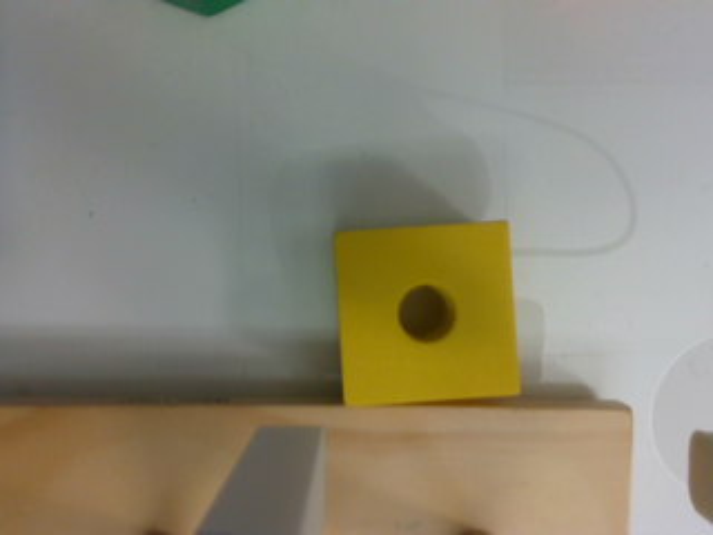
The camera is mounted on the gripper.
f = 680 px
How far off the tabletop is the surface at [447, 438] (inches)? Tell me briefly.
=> It's 0.8 inches up.
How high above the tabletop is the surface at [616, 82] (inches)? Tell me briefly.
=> Its height is 0.0 inches.
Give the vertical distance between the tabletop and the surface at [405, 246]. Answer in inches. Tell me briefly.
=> Its height is 1.2 inches.
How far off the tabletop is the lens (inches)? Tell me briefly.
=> The camera is at 8.7 inches.
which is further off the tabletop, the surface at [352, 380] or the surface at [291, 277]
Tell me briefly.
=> It's the surface at [352, 380].
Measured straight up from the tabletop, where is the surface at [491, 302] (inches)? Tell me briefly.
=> Its height is 1.2 inches.
